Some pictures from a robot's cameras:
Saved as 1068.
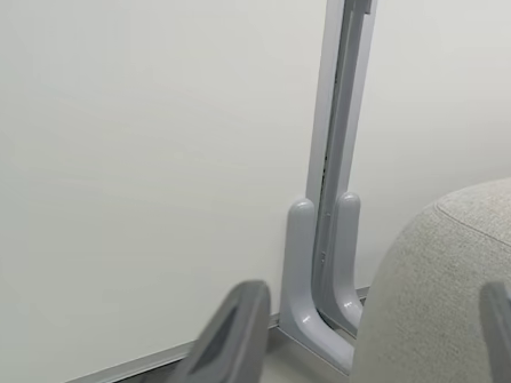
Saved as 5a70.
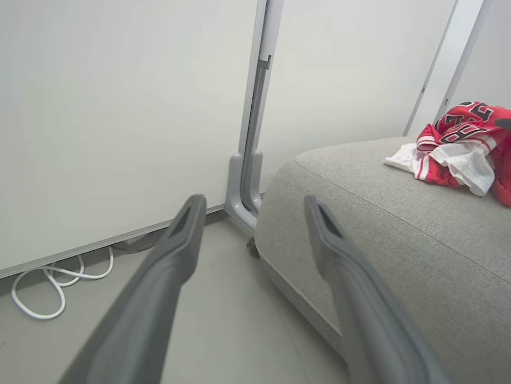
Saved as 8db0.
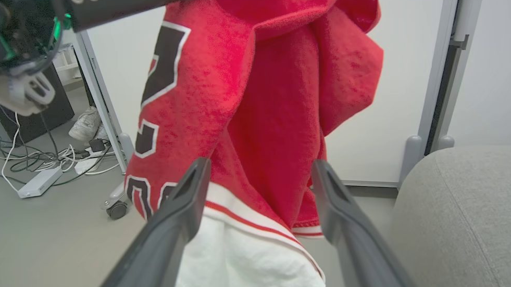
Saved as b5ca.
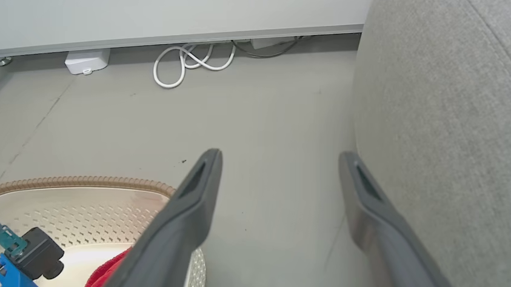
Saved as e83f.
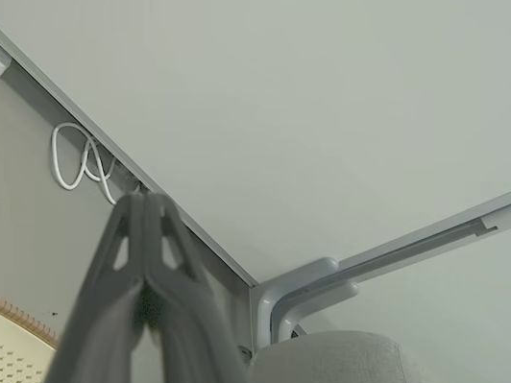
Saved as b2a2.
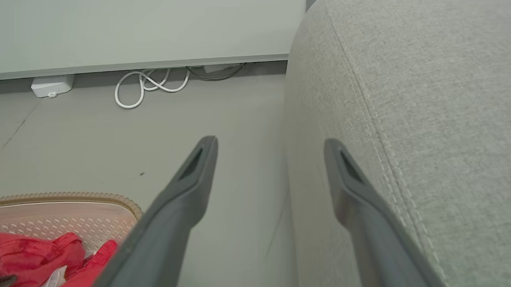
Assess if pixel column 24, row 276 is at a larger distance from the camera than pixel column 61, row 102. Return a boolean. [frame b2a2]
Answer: false
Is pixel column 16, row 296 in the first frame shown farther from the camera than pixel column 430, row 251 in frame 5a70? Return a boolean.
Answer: true
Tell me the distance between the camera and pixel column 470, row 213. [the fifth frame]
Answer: 87.8 cm
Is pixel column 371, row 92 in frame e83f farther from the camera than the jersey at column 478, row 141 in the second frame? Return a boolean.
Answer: true
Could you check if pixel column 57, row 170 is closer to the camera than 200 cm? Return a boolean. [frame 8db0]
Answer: true
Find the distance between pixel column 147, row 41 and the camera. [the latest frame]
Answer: 65.0 cm
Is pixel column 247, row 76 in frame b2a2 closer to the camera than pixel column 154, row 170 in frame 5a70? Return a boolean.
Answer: false
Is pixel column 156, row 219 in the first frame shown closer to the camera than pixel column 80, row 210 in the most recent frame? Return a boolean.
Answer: false
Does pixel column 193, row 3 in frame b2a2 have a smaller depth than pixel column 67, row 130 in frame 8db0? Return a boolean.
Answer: true
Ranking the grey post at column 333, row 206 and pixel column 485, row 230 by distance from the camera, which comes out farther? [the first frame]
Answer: the grey post at column 333, row 206
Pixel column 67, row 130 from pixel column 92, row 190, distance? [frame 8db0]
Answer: 99.2 cm
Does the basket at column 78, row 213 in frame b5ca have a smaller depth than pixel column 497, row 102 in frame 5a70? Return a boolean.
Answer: true
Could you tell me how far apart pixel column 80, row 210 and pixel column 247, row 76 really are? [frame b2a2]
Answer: 52.9 cm
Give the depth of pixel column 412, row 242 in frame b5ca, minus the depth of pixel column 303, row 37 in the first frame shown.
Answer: -56.8 cm
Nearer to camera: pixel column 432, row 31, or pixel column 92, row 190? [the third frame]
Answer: pixel column 432, row 31
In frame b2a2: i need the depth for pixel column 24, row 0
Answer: 56.1 cm
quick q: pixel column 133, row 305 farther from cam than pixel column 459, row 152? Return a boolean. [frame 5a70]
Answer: false
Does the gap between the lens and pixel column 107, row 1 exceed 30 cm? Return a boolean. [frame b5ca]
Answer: true
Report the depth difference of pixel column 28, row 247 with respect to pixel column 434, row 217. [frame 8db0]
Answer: 45.5 cm
